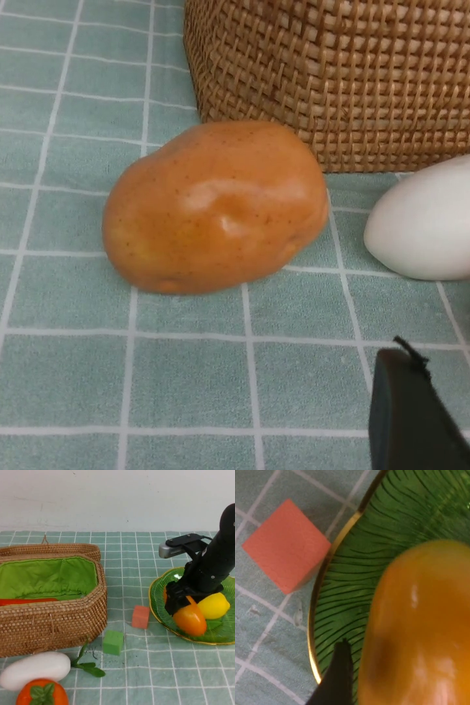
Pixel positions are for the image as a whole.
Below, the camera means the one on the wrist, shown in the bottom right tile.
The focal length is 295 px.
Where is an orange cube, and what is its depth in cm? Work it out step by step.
Pixel: (286, 545)
Edges: (264, 571), (313, 524)
Apparent span = √((313 - 264)² + (571 - 524)²) = 68 px
Physical span ≈ 3.6 cm
Depth = focal length · physical span / apparent span = 295 · 3.6 / 68 = 15.6 cm
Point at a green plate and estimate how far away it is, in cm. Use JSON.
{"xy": [397, 509], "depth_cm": 15.8}
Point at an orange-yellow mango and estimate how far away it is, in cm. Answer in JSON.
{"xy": [433, 623], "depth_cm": 12.1}
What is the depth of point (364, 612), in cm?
17.6
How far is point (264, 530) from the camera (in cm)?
15.7
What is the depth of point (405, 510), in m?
0.161
